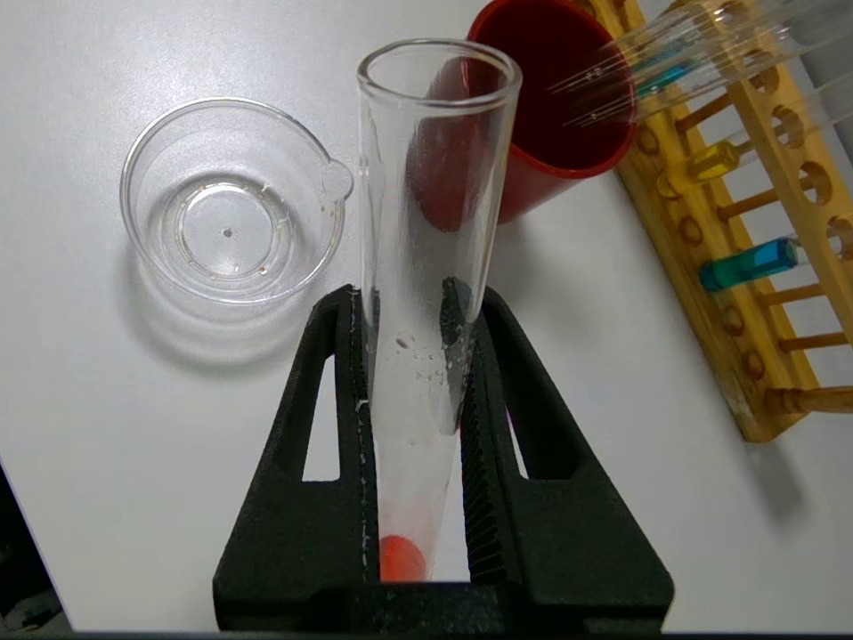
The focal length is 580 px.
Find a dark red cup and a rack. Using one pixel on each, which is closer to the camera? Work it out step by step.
Dark red cup: at (547, 34), depth ~ 24.9 cm
Rack: at (752, 345), depth ~ 34.5 cm
Comparison: 24.9 < 34.5
Answer: dark red cup
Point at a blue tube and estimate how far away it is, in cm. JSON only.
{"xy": [768, 259], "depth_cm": 30.3}
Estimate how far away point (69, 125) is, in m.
0.252
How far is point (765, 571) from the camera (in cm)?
33.7
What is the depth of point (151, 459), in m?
0.240
